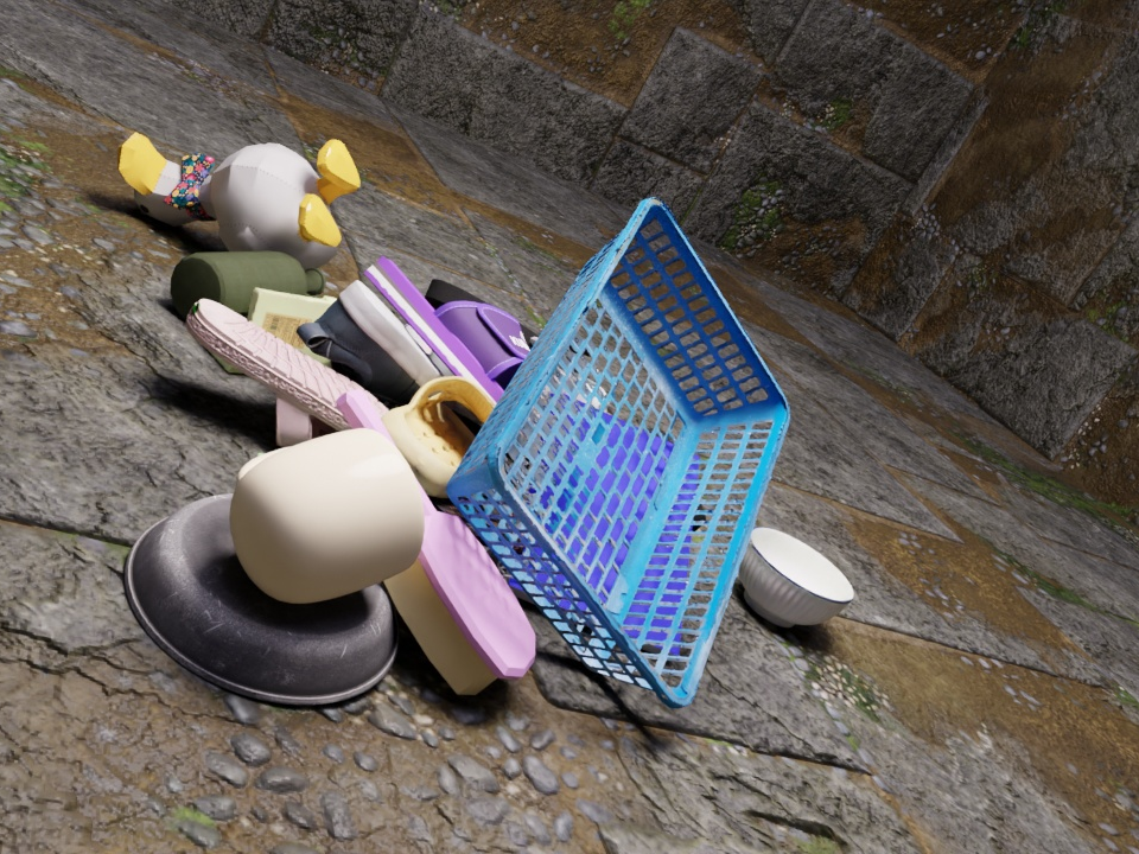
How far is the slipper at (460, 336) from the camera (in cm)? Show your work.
Edge pixels: (362, 274), (523, 360)
Physical size parallel to the image plane ≈ 18.6 cm
Size in the image = √((523 − 362)² + (360 − 274)²) = 183 px
Focal length ≈ 1090 px
Depth = focal length × physical size ÷ size in the image = 1090 × 18.6 ÷ 183 = 110.8 cm
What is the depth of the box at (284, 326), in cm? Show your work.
Edge pixels: (214, 359), (329, 360)
Physical size parallel to the image plane ≈ 11.4 cm
Size in the image = √((329 − 214)² + (360 − 359)²) = 115 px
Depth = focal length × physical size ÷ size in the image = 1090 × 11.4 ÷ 115 = 108.1 cm
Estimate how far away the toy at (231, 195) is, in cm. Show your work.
Edge pixels: (118, 169), (360, 177)
Physical size parallel to the image plane ≈ 27.7 cm
Size in the image = √((360 − 118)² + (177 − 169)²) = 242 px
Depth = focal length × physical size ÷ size in the image = 1090 × 27.7 ÷ 242 = 124.8 cm
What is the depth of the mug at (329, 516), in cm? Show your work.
Edge pixels: (229, 516), (424, 516)
Physical size parallel to the image plane ≈ 12.2 cm
Size in the image = 424 − 229 = 195 px
Depth = focal length × physical size ÷ size in the image = 1090 × 12.2 ÷ 195 = 68.2 cm
